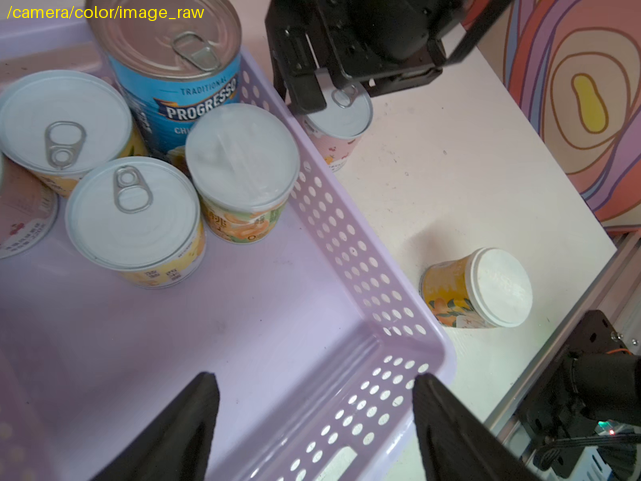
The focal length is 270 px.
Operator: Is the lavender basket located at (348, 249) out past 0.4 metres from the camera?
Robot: no
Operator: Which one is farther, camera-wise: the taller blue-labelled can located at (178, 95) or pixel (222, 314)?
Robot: pixel (222, 314)
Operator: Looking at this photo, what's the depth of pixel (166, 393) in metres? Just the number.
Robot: 0.199
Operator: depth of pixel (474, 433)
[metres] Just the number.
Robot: 0.069
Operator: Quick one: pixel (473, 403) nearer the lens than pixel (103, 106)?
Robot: no
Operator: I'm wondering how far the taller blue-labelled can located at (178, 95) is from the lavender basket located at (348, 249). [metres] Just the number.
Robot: 0.162
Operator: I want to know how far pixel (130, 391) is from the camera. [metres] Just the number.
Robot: 0.193
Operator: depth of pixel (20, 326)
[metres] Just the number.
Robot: 0.183
